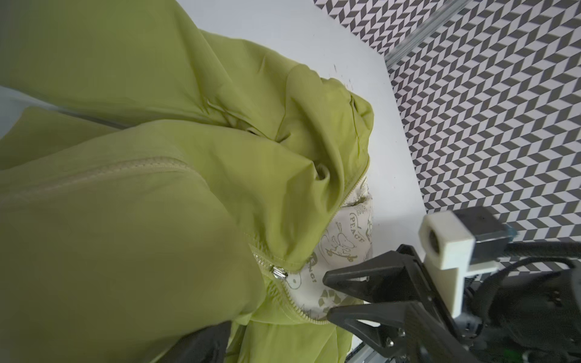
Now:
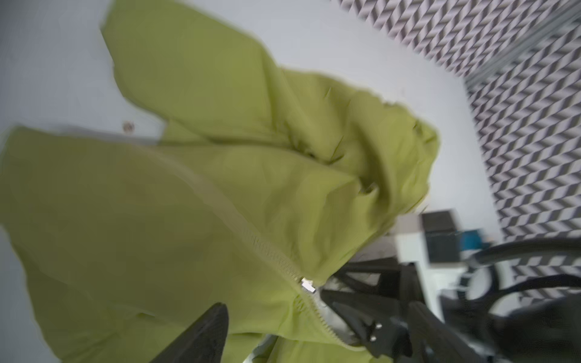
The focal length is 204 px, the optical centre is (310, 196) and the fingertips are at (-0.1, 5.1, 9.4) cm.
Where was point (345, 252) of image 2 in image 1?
[311, 238]
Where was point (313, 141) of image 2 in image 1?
[253, 120]
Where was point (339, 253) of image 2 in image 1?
[306, 239]
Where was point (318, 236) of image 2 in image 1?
[283, 225]
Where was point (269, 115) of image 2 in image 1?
[196, 91]
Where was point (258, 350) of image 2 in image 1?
[228, 348]
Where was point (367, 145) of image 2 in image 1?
[310, 124]
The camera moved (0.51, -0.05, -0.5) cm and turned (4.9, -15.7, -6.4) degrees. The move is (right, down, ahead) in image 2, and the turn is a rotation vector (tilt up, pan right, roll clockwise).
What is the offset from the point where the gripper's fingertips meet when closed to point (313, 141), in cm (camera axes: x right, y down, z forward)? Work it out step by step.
Same point in image 1: (253, 120)
Lens distortion: small
Without the rotation = (253, 120) rotated by (-4.9, 15.7, 6.4) degrees = (318, 139)
Disparity in x = 318 - 313 = 5 px, too small to triangulate
Estimated depth ~ 27.3 cm
Right of the camera ~ 0.5 cm
Down from the camera ~ -7.0 cm
From the fingertips = (right, down, depth) - fingertips = (0.5, -7.0, 27.3) - (-0.1, 5.1, 9.4) = (0.6, -12.1, 17.9) cm
If I closed now, would that point be between the fingertips? no
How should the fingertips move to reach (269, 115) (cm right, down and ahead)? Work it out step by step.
Same point in image 1: (196, 91)
Lens distortion: small
Without the rotation = (196, 91) rotated by (-4.9, 15.7, 6.4) degrees = (273, 113)
Disparity in x = 273 - 269 = 4 px, too small to triangulate
Estimated depth ~ 28.1 cm
Right of the camera ~ -5.6 cm
Down from the camera ~ -10.6 cm
From the fingertips = (right, down, depth) - fingertips = (-5.6, -10.6, 28.1) - (-0.1, 5.1, 9.4) = (-5.5, -15.7, 18.7) cm
If I closed now, would that point be between the fingertips? no
